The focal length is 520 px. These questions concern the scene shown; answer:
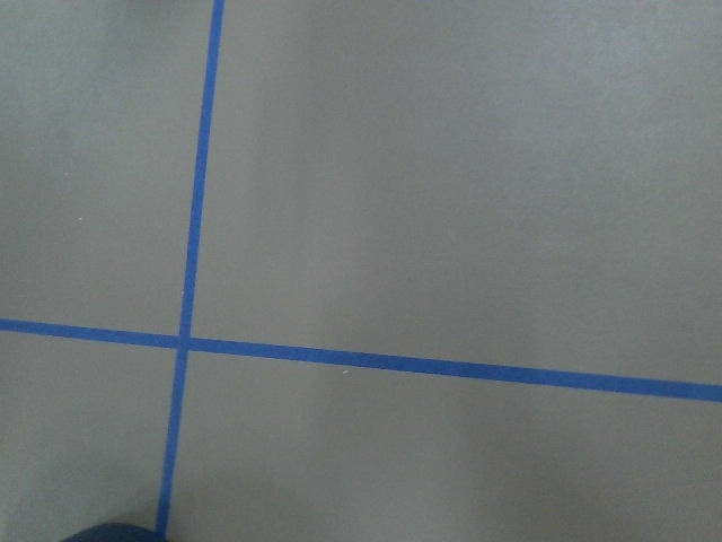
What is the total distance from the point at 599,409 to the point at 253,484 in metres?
0.25

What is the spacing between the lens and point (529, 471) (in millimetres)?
336

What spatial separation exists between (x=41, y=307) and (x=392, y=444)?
31.8 cm

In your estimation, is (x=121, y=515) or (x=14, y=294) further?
(x=14, y=294)

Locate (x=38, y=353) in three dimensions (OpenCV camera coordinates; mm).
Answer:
(-272, 71, 438)

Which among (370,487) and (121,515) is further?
(121,515)

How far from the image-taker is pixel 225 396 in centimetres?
39.3

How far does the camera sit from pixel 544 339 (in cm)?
34.2

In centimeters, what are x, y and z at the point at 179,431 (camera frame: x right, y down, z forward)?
(-13.9, 12.5, 39.9)

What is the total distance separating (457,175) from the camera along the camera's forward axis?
1.203 ft

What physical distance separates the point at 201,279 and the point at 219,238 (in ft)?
0.11

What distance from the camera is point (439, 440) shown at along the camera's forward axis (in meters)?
0.35

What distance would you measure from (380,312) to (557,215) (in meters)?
0.14

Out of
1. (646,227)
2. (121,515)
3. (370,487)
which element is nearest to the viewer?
(646,227)

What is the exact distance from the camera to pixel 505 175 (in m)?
0.36

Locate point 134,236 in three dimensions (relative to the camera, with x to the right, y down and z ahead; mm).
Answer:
(-185, -27, 426)

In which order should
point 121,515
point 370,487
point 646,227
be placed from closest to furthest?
1. point 646,227
2. point 370,487
3. point 121,515

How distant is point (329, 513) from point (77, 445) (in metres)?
0.22

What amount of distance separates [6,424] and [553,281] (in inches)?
17.90

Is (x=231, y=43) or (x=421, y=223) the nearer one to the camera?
(x=421, y=223)

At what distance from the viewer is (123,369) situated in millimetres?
416

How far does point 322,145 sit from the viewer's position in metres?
0.39

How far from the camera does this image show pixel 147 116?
0.43 metres
